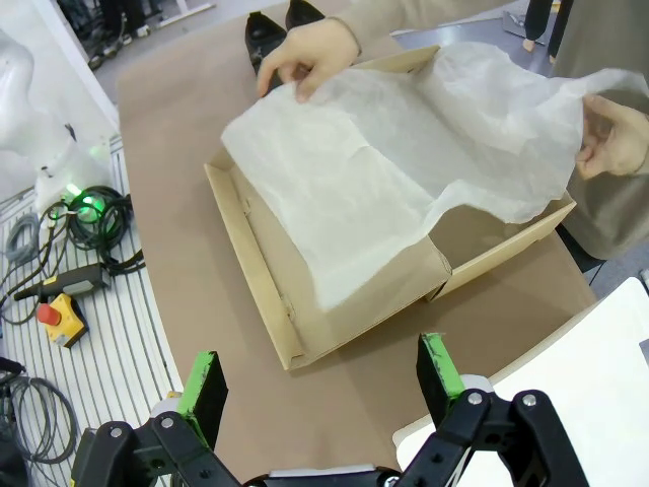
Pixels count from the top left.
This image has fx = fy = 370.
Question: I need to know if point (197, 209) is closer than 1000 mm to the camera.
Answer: Yes.

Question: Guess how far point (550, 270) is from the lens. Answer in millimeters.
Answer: Approximately 479 mm.

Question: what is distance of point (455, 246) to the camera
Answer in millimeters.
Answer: Approximately 503 mm.

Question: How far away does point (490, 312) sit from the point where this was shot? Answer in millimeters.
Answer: Approximately 464 mm.

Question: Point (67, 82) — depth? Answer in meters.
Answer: Approximately 1.325 m.

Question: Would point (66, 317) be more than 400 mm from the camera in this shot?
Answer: Yes.

